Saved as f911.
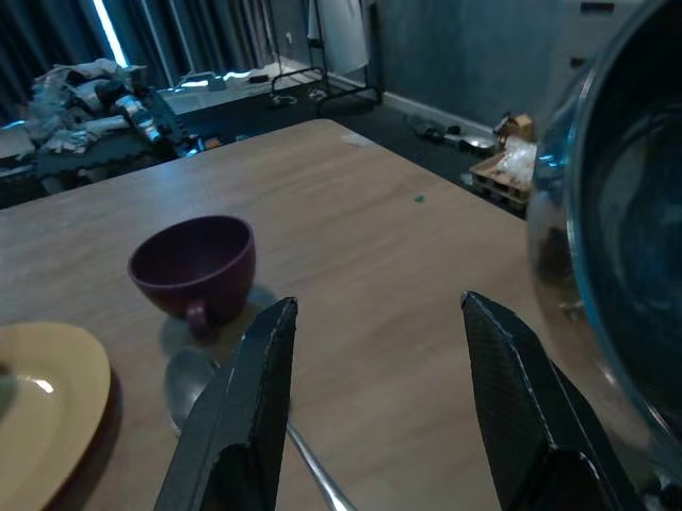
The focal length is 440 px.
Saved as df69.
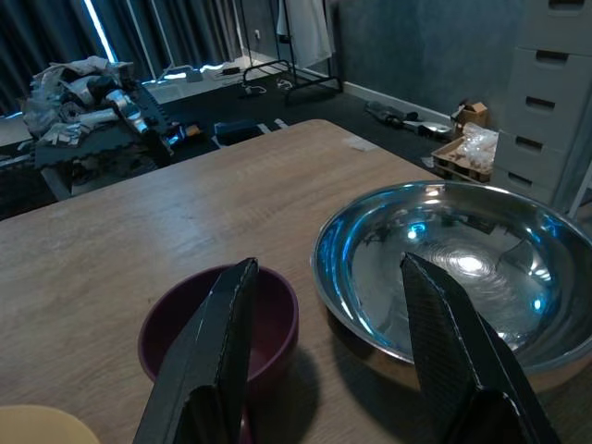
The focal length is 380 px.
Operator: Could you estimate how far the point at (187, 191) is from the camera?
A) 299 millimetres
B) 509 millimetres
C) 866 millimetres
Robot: B)
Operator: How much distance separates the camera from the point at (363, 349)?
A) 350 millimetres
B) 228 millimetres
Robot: B)
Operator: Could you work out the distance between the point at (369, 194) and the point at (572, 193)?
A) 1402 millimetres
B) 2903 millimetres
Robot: A)
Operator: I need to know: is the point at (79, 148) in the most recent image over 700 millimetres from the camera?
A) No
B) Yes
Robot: B)
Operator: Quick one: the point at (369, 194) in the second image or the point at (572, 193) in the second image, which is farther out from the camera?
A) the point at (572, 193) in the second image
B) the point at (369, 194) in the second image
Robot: A)
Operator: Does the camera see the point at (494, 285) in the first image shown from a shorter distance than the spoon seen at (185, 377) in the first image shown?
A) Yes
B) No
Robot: B)
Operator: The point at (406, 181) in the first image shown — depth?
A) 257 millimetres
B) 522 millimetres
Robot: B)
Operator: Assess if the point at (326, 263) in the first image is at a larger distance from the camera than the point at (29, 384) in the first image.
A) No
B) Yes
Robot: B)
